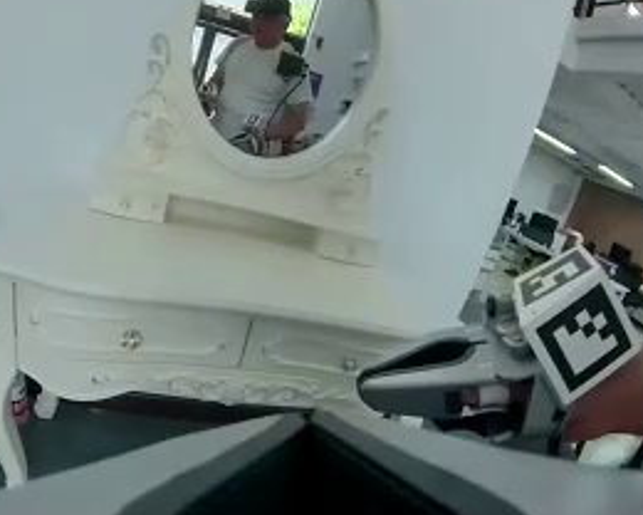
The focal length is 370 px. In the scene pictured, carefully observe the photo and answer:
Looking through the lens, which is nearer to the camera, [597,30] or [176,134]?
[176,134]

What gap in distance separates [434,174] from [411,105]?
26.1cm

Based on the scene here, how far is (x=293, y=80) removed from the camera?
1012 millimetres

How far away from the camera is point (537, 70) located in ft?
4.178

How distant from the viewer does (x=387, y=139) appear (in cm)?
116.4

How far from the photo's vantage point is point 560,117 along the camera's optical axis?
3.989 m

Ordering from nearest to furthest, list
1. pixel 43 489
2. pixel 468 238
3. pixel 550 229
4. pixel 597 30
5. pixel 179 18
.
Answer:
pixel 43 489 < pixel 179 18 < pixel 468 238 < pixel 597 30 < pixel 550 229

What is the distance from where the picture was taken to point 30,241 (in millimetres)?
618

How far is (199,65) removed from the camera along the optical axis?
90.1 centimetres

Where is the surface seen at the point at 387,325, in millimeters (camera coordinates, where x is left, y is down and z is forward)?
(-150, 156, 844)

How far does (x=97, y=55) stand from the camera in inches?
31.76

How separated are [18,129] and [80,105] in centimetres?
19.8

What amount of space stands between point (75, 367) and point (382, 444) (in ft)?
2.406

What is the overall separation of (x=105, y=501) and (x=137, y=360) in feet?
2.270

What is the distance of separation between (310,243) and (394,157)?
0.413 meters

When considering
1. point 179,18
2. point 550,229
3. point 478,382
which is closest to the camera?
point 478,382

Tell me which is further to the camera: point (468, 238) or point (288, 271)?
point (468, 238)

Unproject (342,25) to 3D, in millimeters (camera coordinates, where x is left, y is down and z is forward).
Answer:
(-69, -680, 988)

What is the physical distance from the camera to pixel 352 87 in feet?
3.517

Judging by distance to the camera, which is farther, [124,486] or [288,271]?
[288,271]

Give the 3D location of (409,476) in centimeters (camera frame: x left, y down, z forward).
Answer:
(-2.0, 5.0, 7.8)

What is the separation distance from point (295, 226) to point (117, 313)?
57.1cm

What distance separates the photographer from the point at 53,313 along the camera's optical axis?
0.564 meters
